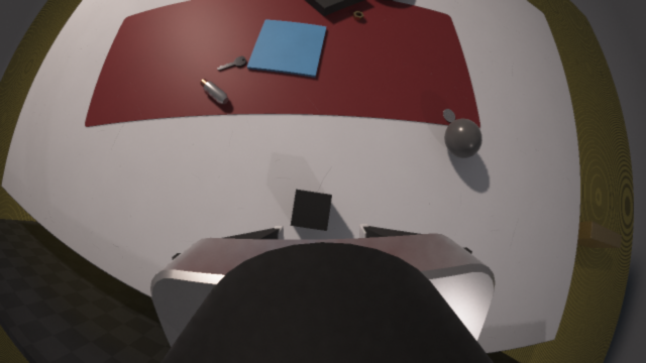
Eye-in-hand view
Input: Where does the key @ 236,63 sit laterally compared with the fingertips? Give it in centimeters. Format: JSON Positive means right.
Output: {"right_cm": -12.5}
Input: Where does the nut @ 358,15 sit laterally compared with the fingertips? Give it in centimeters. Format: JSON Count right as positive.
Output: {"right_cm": 6.6}
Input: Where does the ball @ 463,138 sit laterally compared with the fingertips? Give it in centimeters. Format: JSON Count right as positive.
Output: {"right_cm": 18.7}
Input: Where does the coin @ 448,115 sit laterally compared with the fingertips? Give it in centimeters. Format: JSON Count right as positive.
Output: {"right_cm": 19.8}
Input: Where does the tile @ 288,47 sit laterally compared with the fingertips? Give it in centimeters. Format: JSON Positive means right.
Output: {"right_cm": -4.9}
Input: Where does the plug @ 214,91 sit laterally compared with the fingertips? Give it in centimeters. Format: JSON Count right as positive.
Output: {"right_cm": -14.6}
